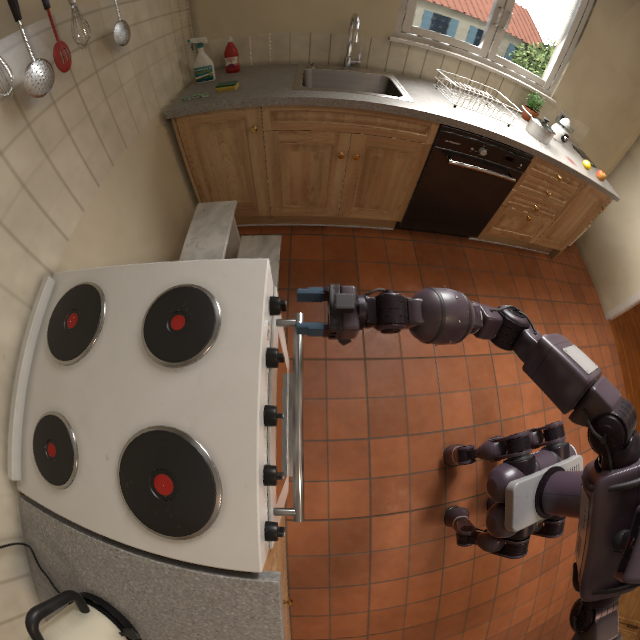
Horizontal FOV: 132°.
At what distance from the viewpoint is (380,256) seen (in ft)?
5.428

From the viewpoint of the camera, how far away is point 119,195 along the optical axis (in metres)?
0.723

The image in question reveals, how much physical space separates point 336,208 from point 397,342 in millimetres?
827

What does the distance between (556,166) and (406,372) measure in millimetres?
1514

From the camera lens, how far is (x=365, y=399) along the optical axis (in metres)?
1.304

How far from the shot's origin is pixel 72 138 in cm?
42.2

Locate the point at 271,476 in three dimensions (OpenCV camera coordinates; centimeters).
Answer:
(-7.7, 25.0, 38.9)

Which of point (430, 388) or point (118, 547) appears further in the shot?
point (430, 388)

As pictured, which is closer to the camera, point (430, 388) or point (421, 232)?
point (430, 388)

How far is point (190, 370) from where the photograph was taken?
1.358 ft

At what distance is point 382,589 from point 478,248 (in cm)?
223.7

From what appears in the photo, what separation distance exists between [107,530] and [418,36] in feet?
7.321

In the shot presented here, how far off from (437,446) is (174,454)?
1270 mm

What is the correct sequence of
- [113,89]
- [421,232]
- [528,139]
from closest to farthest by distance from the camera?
1. [113,89]
2. [528,139]
3. [421,232]

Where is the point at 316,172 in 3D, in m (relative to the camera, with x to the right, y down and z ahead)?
(-0.018, -0.744, 1.263)

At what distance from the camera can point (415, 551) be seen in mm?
985

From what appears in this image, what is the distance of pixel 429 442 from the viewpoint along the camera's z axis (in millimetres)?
1225

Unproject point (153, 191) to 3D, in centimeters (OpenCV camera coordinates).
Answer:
(-71.5, -55.2, 95.1)

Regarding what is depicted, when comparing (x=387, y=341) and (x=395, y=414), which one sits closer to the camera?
(x=395, y=414)

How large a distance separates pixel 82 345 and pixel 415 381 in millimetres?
1378

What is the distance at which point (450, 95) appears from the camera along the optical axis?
3.450ft

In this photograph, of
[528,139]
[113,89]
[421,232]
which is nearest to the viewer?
[113,89]

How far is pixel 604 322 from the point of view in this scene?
161.8 cm
